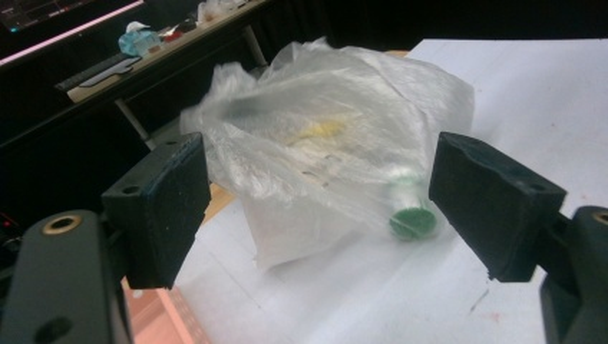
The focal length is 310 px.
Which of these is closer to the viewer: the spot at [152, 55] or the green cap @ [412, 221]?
the green cap @ [412, 221]
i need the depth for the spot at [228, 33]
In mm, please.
1068 millimetres
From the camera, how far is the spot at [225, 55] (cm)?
165.2 centimetres
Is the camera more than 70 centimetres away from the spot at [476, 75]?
no
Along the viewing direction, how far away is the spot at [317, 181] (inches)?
10.1 inches
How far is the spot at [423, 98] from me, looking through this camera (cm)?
30.0 centimetres
